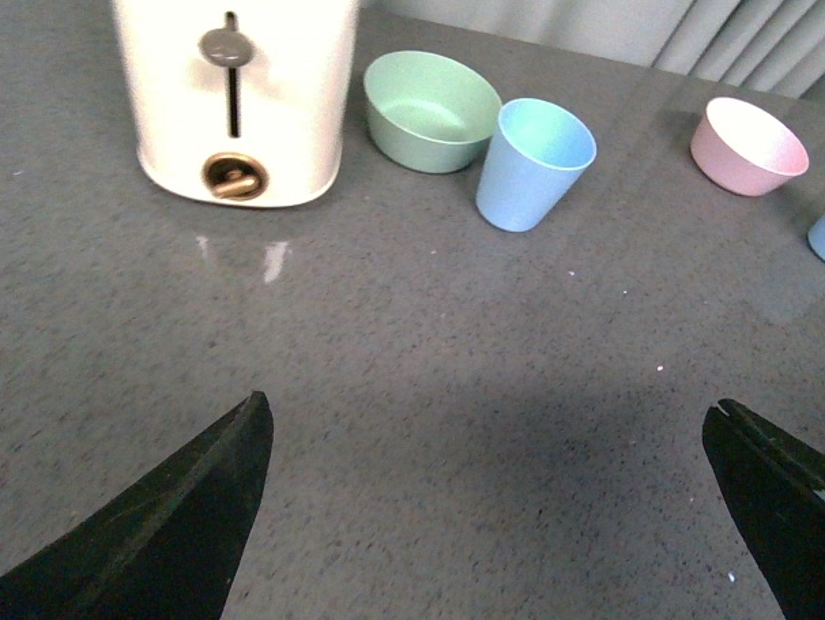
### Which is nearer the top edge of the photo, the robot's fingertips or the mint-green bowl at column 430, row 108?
The mint-green bowl at column 430, row 108.

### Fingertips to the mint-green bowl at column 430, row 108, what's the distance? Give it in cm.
44.6 centimetres.

